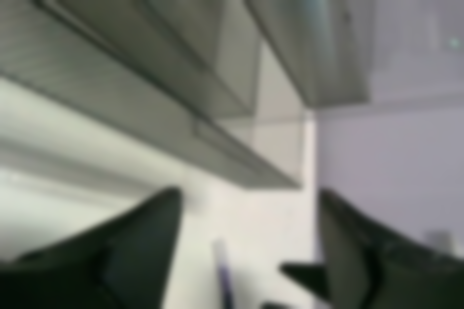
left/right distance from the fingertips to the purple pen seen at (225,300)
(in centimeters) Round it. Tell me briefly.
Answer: Roughly 3 centimeters left for the purple pen seen at (225,300).
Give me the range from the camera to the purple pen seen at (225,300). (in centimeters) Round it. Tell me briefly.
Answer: It's 35 centimeters away.
